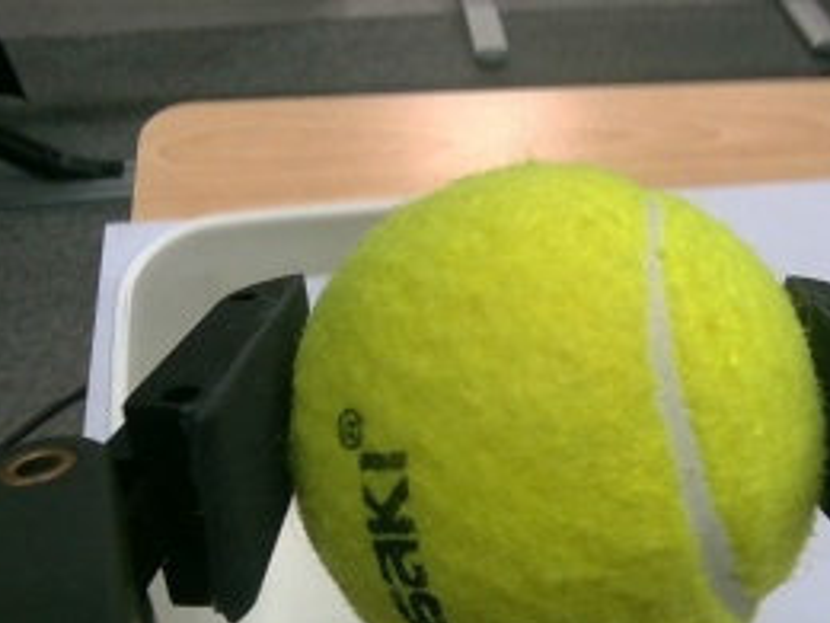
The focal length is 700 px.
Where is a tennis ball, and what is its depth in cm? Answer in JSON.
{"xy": [557, 416], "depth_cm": 6.0}
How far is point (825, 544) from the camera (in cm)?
23.4
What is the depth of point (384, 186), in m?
0.33
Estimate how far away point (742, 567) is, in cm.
6.6
